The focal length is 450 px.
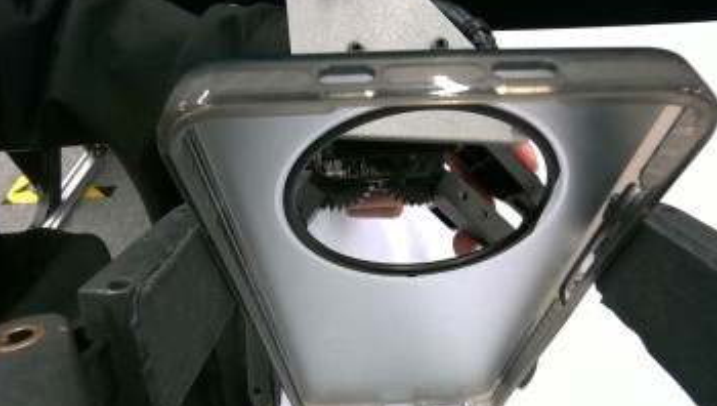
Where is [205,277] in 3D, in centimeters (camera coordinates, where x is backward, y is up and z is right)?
(-8.6, -1.4, -2.9)

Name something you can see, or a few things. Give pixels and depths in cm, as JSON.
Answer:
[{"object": "phone case", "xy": [408, 353], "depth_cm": 12.1}]

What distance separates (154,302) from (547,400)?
0.212 meters

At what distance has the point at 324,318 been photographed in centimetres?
10.0

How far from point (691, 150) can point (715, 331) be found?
28 millimetres

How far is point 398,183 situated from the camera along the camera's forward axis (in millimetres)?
161

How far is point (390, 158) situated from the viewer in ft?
0.506

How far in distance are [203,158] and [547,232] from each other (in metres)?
0.059

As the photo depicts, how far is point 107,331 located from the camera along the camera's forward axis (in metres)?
0.066

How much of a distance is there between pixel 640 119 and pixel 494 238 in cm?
10.8

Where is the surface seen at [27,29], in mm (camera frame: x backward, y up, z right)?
(-280, 107, -204)

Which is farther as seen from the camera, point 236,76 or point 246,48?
point 246,48

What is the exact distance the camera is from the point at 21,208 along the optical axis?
137.3 cm

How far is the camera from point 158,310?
0.232ft

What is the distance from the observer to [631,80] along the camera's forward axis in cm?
5.5

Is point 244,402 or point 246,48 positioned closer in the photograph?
point 246,48

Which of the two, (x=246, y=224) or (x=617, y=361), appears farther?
(x=617, y=361)

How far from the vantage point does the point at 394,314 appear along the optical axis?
99mm
